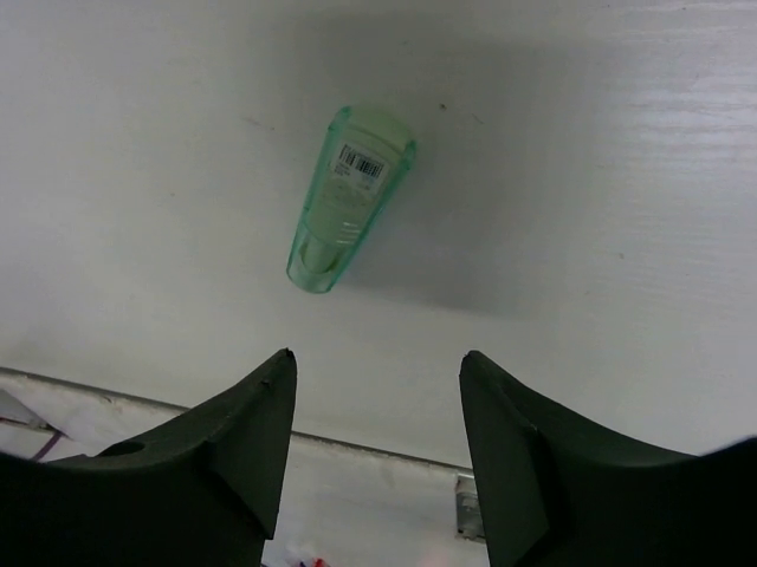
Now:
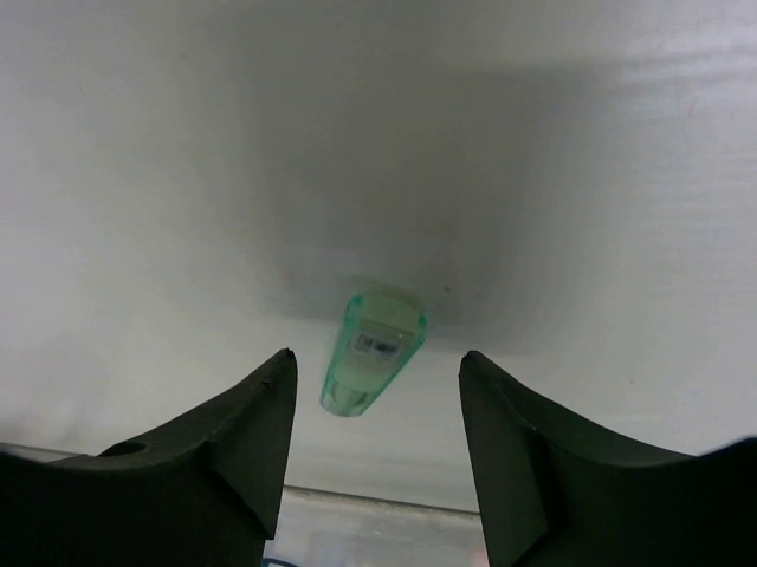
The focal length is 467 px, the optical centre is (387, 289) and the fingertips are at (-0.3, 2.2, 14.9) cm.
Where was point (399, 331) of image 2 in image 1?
[385, 143]
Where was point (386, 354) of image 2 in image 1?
[367, 180]
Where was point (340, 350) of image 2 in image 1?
[318, 178]
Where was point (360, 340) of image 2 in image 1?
[341, 157]
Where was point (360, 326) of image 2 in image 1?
[344, 136]
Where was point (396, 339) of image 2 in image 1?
[381, 155]
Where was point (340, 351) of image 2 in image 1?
[317, 180]
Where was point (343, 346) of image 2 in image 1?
[322, 172]
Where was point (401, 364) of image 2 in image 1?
[382, 199]
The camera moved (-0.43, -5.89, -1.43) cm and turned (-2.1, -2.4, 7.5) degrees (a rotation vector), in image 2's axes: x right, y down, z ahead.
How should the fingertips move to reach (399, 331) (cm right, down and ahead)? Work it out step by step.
Same point in image 1: (385, 143)
Lens distortion: small
Corrected for the turn = (385, 143) rotated by (2.1, 2.4, -7.5) degrees = (384, 124)
Shift in y = 124 − 331 = -207 px
Pixels from centre = 124 − 289 = -165 px
Depth = (focal length × move down − pixels from centre × move ahead) ÷ shift = (467 × (-5.89) − (-165) × (-1.43)) ÷ (-207) = (-2750.63 − 235.95) ÷ (-207) = -2986.58 ÷ (-207) = 14.4 cm
Right of the camera = (x − centre x) × depth ÷ focal length = (399 − 387) × 14.4 ÷ 467 = 0.4 cm
Down from the camera = (y − centre y) × depth ÷ focal length = (331 − 289) × 14.4 ÷ 467 = 1.3 cm
Offset = (right, down, depth) − fingertips = (0.4, 1.3, 14.4) − (-0.3, 2.2, 14.9) = (0.7, -0.9, -0.5) cm
Between the fingers? yes
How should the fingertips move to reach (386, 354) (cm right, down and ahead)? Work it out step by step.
Same point in image 1: (367, 180)
Lens distortion: small
Corrected for the turn = (367, 180) rotated by (2.1, 2.4, -7.5) degrees = (371, 164)
Shift in y = 164 − 354 = -190 px
Pixels from centre = 164 − 289 = -125 px
Depth = (focal length × move down − pixels from centre × move ahead) ÷ shift = (467 × (-5.89) − (-125) × (-1.43)) ÷ (-190) = (-2750.63 − 178.75) ÷ (-190) = -2929.38 ÷ (-190) = 15.4 cm
Right of the camera = (x − centre x) × depth ÷ focal length = (386 − 387) × 15.4 ÷ 467 = 0.0 cm
Down from the camera = (y − centre y) × depth ÷ focal length = (354 − 289) × 15.4 ÷ 467 = 2.1 cm
Offset = (right, down, depth) − fingertips = (0.0, 2.1, 15.4) − (-0.3, 2.2, 14.9) = (0.3, -0.1, 0.5) cm
Between the fingers? yes
